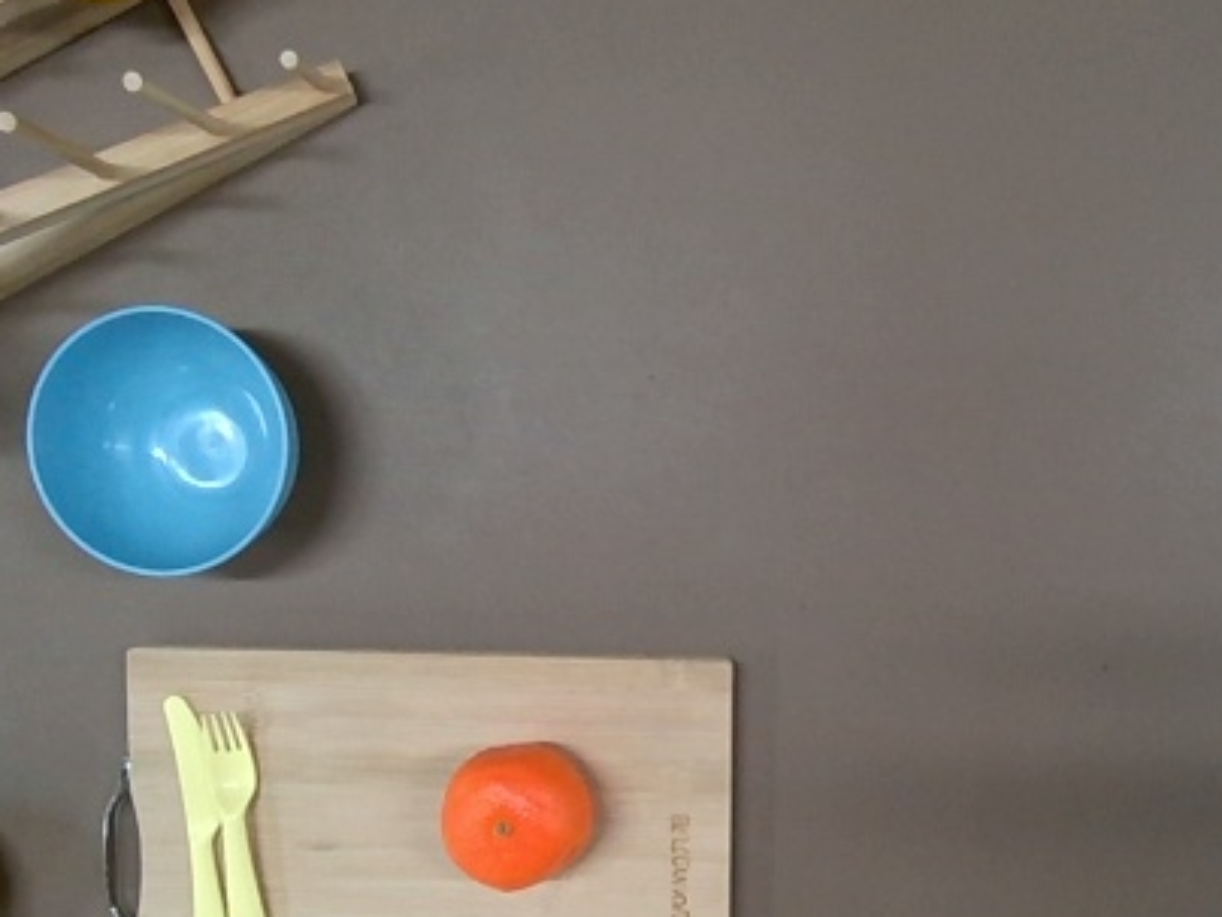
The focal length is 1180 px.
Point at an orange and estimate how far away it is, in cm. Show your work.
Location: (515, 815)
Edge pixels: (446, 838), (590, 790)
Apparent span = √((590 - 446)² + (838 - 790)²) = 152 px
Real span ≈ 7.4 cm
Distance from the camera = focal length · real span / apparent span = 1180 · 7.4 / 152 = 57.4 cm
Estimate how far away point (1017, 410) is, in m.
0.629
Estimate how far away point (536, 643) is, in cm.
64.3
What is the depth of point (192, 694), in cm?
63.7
